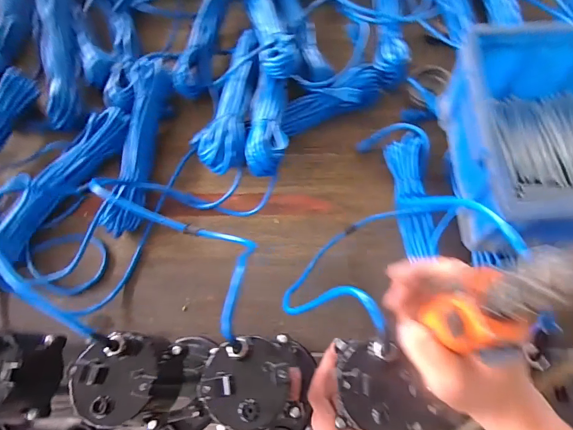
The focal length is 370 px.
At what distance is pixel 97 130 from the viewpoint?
0.73 meters

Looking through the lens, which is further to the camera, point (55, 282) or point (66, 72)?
point (66, 72)

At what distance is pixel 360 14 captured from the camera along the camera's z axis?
2.560ft

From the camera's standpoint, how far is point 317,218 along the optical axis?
0.66 metres

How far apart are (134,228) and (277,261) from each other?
0.26 m

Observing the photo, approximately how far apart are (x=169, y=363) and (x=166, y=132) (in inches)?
20.75

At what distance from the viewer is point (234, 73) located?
73.0 centimetres

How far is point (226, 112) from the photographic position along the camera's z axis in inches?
25.77

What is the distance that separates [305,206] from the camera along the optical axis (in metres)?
0.67

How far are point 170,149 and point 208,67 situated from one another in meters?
0.19

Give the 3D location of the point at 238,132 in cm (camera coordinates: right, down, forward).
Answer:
(-7.9, -13.6, 63.3)

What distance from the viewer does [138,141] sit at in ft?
2.35

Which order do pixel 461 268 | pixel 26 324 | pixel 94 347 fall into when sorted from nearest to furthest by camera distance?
pixel 461 268, pixel 94 347, pixel 26 324

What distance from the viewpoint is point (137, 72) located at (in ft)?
2.53

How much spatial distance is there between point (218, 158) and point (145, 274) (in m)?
0.24

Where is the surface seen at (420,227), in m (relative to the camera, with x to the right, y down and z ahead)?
(0.216, 0.020, 0.589)

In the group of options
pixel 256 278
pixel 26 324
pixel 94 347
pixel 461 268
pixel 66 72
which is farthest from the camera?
pixel 66 72

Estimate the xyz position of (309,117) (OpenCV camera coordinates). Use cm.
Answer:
(4.4, -18.5, 71.7)

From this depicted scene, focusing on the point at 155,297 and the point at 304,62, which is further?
the point at 304,62

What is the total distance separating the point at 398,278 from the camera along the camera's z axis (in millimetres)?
270

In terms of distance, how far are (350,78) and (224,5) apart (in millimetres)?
349

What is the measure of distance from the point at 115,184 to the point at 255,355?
1.403 feet

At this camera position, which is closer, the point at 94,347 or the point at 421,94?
the point at 94,347
